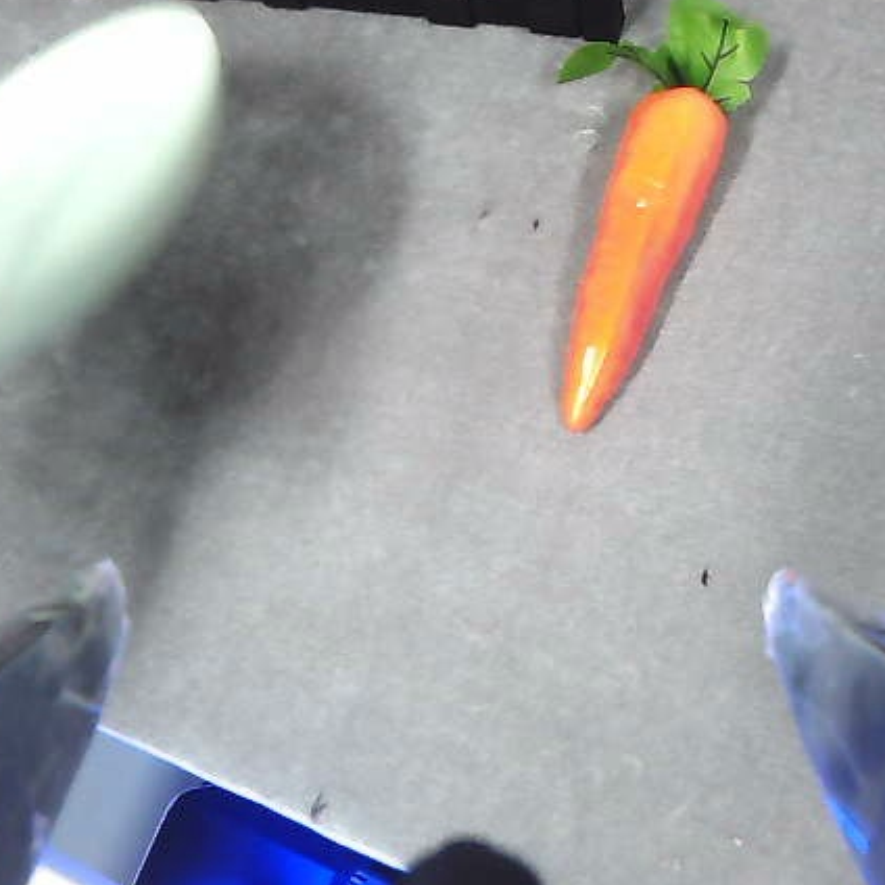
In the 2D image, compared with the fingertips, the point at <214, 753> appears lower.
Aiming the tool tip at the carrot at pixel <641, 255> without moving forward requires 72 mm to the right and 1 mm up.
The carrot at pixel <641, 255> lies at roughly 355 mm from the camera.
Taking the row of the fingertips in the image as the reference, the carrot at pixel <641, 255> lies above it.
